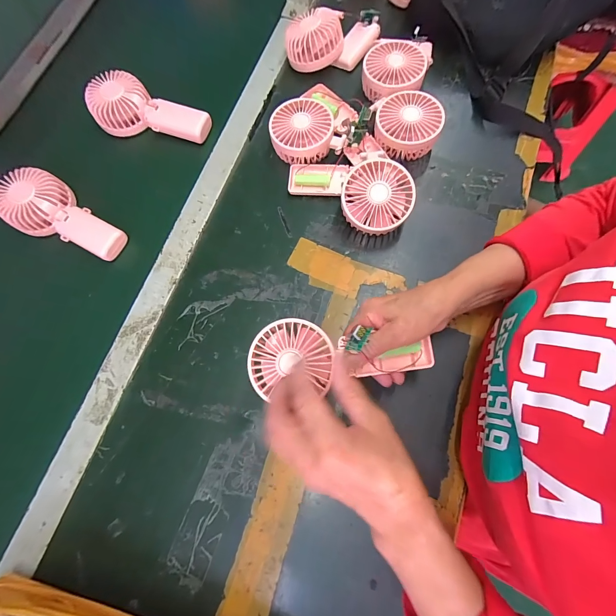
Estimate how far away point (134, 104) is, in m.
0.431
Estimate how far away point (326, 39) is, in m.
0.459
